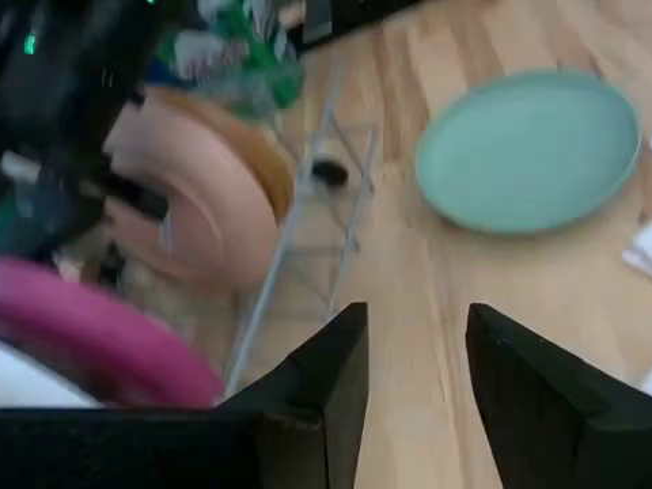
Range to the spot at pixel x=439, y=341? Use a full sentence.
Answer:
Looking through the camera, the spot at pixel x=439, y=341 is about 362 millimeters away.
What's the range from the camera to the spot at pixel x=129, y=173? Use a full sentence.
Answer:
Relative to the camera, the spot at pixel x=129, y=173 sits at a depth of 354 millimeters.
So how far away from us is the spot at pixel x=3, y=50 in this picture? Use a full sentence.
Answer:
The depth of the spot at pixel x=3, y=50 is 254 millimeters.
